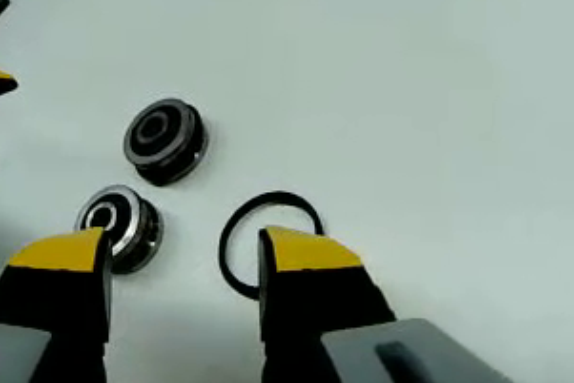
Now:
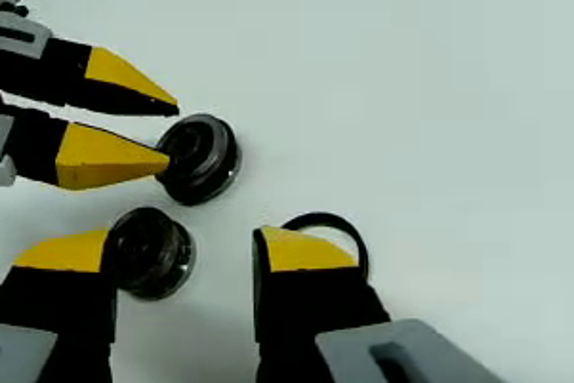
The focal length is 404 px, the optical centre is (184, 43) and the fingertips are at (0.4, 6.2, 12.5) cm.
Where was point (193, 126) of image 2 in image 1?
[162, 110]
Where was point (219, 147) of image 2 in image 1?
[186, 130]
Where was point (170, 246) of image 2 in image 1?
[138, 223]
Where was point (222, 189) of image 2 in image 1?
[189, 169]
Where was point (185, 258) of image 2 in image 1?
[153, 234]
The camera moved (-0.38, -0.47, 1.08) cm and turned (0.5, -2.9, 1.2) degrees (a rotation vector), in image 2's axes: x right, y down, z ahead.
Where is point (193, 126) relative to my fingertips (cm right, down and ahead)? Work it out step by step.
In image 1: (162, 110)
Lens distortion: too large to triangulate
Depth ~ 19.5 cm
Right of the camera = (x - centre x) * depth / focal length = (193 - 184) * 19.5 / 404 = 0.4 cm
Down from the camera = (y - centre y) * depth / focal length = (126 - 43) * 19.5 / 404 = 4.0 cm
Offset = (right, down, depth) - fingertips = (0.4, 4.0, 19.5) - (0.4, 6.2, 12.5) = (0.0, -2.2, 7.0) cm
Between the fingers? no
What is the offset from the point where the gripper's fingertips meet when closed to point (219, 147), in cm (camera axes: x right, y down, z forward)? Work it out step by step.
In image 1: (186, 130)
Lens distortion: too large to triangulate
Depth ~ 17.9 cm
Right of the camera ~ 1.6 cm
Down from the camera ~ 4.8 cm
Offset = (right, down, depth) - fingertips = (1.6, 4.8, 17.9) - (0.4, 6.2, 12.5) = (1.2, -1.4, 5.4) cm
Between the fingers? no
